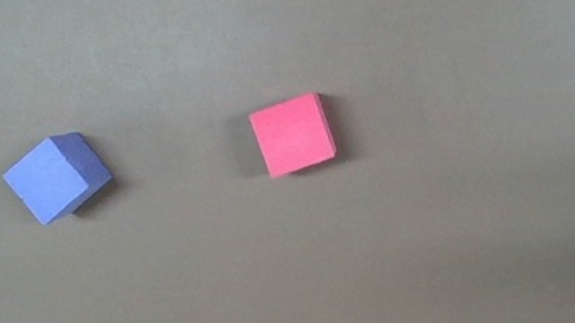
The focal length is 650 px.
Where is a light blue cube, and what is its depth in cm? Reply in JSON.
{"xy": [58, 177], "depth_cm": 59.1}
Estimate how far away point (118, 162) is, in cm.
64.6
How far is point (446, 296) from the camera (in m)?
0.644
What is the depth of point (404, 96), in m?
0.618
